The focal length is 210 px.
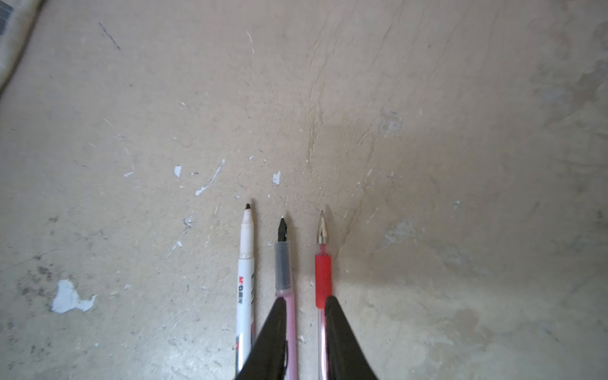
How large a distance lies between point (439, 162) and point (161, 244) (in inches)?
7.70

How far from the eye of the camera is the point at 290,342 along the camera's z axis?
0.128m

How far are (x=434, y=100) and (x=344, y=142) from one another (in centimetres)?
6.8

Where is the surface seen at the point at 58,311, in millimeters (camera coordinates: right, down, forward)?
(-168, 78, 147)

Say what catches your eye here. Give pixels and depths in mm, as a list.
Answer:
- white marker (245, 263): 134 mm
- red pen (323, 269): 132 mm
- pink pen (284, 266): 131 mm

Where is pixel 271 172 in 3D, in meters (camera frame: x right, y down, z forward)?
(-0.022, -0.011, 0.148)

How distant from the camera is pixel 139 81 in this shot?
0.532ft

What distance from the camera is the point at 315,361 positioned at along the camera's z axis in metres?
0.133

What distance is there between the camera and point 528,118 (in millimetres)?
143

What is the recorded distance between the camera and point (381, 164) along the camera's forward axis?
0.145 metres

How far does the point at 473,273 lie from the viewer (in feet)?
0.440

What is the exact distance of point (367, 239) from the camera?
0.459 ft

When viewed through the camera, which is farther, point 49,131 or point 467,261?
point 49,131

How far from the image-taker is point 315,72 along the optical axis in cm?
15.5

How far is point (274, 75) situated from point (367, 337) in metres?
0.177

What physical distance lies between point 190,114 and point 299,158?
8.7 cm

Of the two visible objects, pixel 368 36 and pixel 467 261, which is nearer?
pixel 467 261
